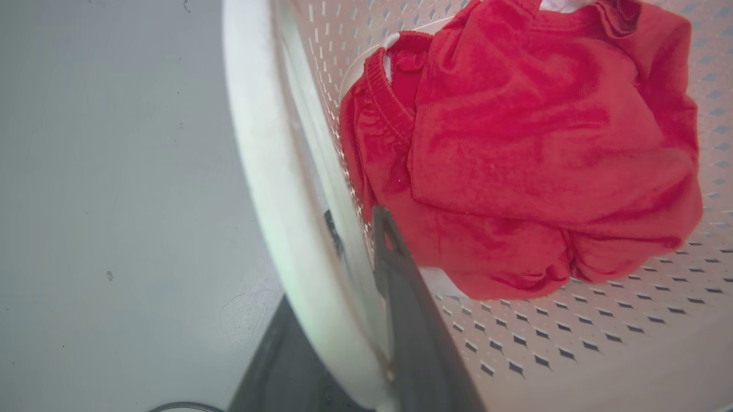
Question: in the picture how much farther away the surface at [82, 189] is than the surface at [638, 71]
In m, please.
Answer: approx. 0.209 m

Question: How far apart, point to point, are the surface at [82, 189] and the surface at [103, 135], in m?
Answer: approx. 0.088 m

Question: How far does the camera sit from the surface at [212, 113], in m?
Answer: approx. 0.413 m

Question: Between the surface at [414, 78] and the surface at [551, 248], which is further from where the shot was taken?
Answer: the surface at [414, 78]

Question: Range to the surface at [206, 213], in m?
Answer: approx. 0.395 m

Question: How far is the surface at [212, 113] from the surface at [551, 248], in m?
Answer: approx. 0.447 m

